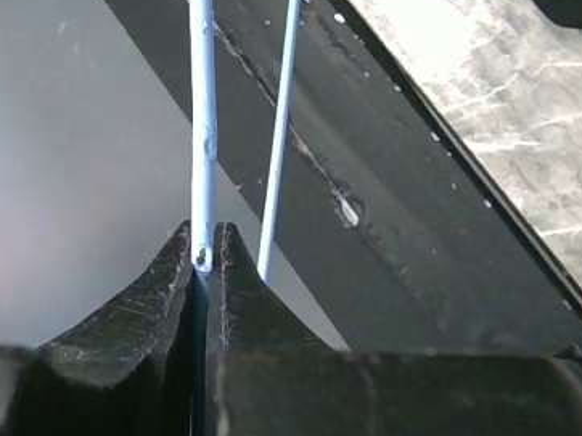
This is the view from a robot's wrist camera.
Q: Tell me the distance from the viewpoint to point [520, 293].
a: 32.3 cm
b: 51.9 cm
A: a
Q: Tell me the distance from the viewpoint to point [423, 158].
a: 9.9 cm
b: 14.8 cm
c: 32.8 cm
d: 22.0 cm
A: c
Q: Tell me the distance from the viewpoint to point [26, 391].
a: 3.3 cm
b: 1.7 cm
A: a
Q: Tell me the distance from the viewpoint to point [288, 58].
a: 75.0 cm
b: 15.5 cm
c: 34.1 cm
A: c
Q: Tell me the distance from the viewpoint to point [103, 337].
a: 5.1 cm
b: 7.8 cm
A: b
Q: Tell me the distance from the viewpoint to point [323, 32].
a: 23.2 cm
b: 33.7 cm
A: b
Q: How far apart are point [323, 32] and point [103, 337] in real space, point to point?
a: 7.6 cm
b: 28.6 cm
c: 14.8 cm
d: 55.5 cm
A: b
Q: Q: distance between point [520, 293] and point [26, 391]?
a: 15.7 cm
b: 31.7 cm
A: b
